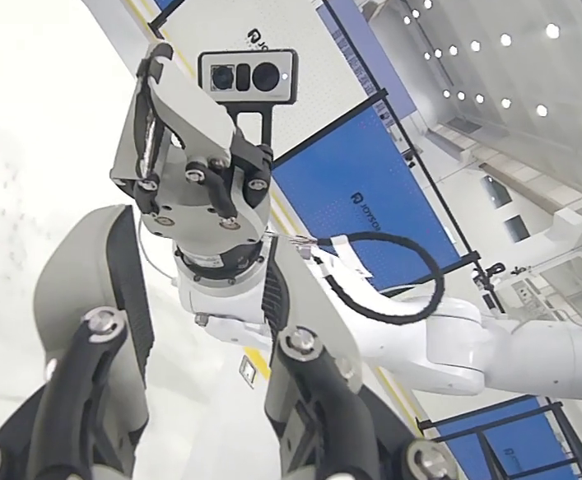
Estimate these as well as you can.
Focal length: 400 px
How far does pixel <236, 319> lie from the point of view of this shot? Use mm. Roughly 337 mm
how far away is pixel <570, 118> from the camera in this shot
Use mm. Roughly 6338 mm
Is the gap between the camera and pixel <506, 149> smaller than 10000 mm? Yes
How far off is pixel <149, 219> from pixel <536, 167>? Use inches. Roughly 310.4 in
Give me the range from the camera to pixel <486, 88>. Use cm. Roughly 738.8 cm
